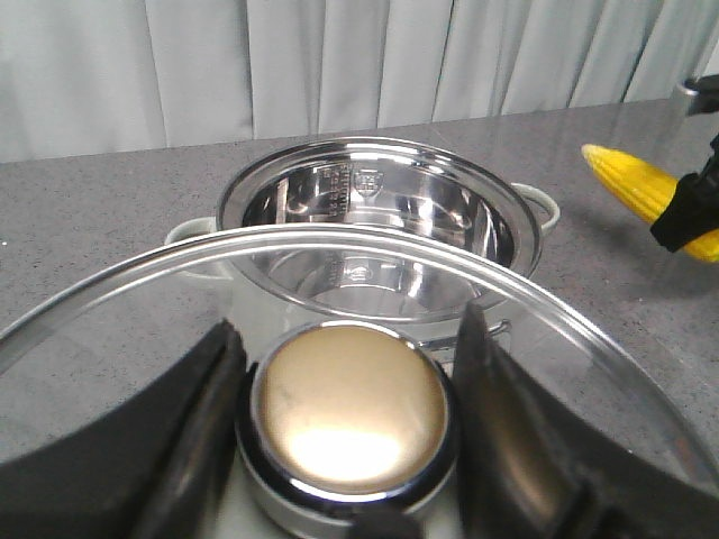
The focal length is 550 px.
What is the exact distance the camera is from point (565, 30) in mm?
857

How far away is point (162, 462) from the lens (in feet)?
0.241

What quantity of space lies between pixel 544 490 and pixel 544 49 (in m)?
0.898

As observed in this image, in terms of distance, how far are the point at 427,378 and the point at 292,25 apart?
26.33 inches

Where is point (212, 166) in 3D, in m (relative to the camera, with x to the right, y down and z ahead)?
(-0.190, -0.100, 0.710)

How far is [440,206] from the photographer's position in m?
0.481

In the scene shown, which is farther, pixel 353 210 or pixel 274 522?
pixel 353 210

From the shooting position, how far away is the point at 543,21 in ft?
2.732

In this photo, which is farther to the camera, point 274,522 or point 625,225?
point 625,225

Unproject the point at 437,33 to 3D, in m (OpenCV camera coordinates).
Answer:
(0.109, -0.299, 0.782)

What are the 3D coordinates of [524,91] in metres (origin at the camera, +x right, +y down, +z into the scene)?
(0.267, -0.250, 0.903)

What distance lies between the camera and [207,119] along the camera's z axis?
29.12 inches

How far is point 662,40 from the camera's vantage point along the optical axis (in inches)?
37.06

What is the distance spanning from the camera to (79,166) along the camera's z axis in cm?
68.8

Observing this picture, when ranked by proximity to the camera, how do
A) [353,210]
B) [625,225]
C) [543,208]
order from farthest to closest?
[625,225] → [353,210] → [543,208]

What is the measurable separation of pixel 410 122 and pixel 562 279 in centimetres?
39.2

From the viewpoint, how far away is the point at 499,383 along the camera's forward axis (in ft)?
0.317

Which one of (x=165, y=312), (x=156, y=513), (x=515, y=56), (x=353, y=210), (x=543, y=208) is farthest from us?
(x=515, y=56)

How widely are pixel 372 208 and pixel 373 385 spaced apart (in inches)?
15.73

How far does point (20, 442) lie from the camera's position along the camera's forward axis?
36.5 centimetres

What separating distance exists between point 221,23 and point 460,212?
405mm

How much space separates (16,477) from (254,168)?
0.389 metres

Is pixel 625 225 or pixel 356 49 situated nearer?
pixel 625 225
